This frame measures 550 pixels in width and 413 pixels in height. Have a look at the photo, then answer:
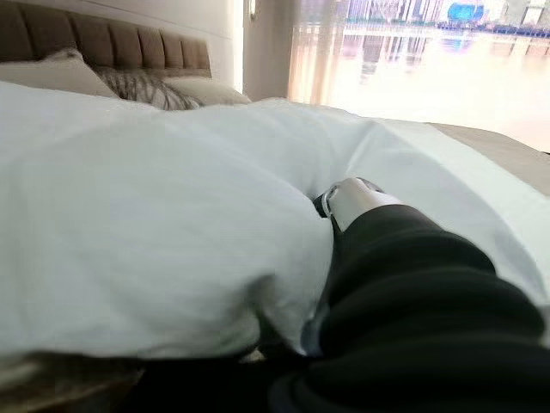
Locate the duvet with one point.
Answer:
[155,224]

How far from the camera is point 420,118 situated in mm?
2864
